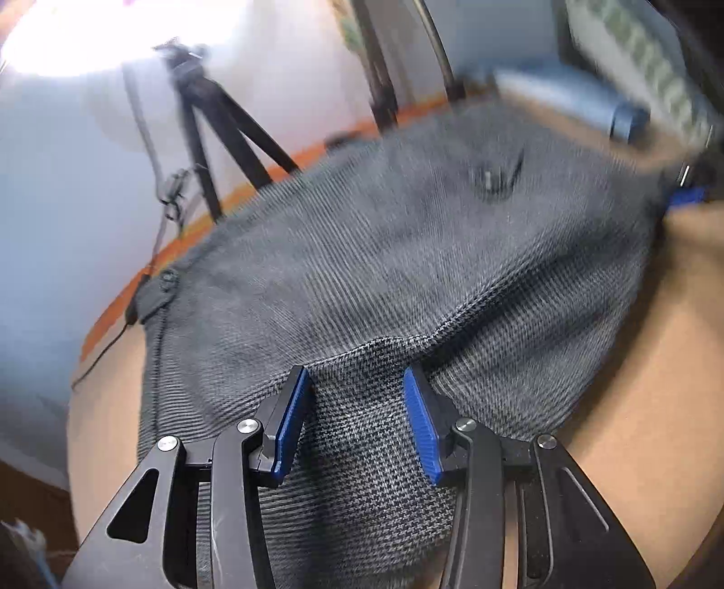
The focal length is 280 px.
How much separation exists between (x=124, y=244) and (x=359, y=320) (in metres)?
0.389

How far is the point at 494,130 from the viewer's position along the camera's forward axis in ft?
0.574

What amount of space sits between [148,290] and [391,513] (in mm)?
240

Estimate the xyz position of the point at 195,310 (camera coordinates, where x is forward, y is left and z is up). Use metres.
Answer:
(0.168, 0.110, -0.006)

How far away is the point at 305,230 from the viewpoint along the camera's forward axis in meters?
0.171

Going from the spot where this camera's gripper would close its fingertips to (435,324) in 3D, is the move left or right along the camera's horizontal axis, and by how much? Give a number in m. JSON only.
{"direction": "right", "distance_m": 0.034}

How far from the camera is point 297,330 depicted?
133 millimetres

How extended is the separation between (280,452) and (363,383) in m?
0.050

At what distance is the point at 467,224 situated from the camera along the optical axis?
140 mm

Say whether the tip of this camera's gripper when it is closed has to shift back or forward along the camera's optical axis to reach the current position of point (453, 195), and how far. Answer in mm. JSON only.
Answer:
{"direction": "forward", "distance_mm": 24}

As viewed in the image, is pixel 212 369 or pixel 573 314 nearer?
pixel 573 314

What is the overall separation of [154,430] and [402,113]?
1.444ft

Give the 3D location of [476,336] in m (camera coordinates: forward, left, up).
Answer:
(0.108, -0.051, -0.015)

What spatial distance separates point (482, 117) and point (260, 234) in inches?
8.42

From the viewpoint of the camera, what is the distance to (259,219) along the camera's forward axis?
0.189m

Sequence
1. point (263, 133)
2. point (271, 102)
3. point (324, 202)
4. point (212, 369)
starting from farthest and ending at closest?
point (271, 102)
point (263, 133)
point (324, 202)
point (212, 369)

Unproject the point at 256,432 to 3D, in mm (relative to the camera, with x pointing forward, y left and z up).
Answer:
(74, 30, -40)

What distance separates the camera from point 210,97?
0.148 m

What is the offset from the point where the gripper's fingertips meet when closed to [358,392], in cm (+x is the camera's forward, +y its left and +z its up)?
(-2.1, -0.2, -0.2)

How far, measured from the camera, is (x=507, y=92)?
269 millimetres

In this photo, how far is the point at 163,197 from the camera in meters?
0.196

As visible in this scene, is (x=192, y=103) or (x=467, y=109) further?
(x=467, y=109)

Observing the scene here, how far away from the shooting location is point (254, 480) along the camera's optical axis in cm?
6.1

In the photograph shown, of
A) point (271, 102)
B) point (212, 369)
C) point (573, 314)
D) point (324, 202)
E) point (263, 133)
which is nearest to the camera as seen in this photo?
point (573, 314)

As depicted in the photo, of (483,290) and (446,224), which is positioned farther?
(446,224)

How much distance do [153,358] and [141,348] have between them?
0.089 metres

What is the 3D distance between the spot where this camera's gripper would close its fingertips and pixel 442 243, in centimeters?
8.0
